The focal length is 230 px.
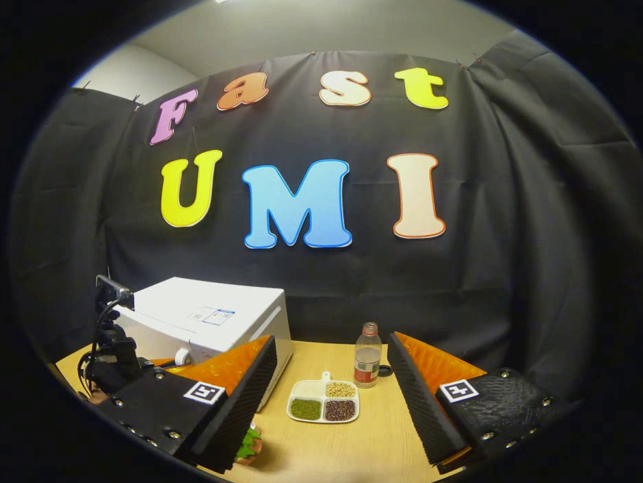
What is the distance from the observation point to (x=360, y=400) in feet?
1.237

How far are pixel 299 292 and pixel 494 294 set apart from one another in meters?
0.679

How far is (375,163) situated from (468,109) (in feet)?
1.643

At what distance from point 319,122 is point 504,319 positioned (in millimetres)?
1029

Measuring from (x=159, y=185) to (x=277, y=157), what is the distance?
0.532m

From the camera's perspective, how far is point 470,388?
56mm

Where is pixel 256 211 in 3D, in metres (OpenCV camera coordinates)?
(-0.217, -0.114, 0.698)

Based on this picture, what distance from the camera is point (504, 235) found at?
0.540 metres

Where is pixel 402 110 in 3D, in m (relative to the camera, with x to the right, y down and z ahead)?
(0.278, -0.527, 0.603)

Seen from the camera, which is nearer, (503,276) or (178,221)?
(503,276)

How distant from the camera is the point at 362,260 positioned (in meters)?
0.661

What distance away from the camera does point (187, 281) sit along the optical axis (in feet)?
1.980

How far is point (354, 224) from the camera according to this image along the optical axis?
25.92 inches

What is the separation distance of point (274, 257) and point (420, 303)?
0.507 m

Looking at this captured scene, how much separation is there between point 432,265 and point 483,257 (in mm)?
190

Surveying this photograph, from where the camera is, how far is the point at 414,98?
591 mm

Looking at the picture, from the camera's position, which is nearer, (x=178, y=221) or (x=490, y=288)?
(x=490, y=288)

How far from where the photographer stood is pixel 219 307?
0.435 m

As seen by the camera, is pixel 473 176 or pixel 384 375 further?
pixel 473 176

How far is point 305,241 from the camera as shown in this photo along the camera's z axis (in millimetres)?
685

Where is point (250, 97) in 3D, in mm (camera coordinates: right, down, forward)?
(-289, -643, 651)
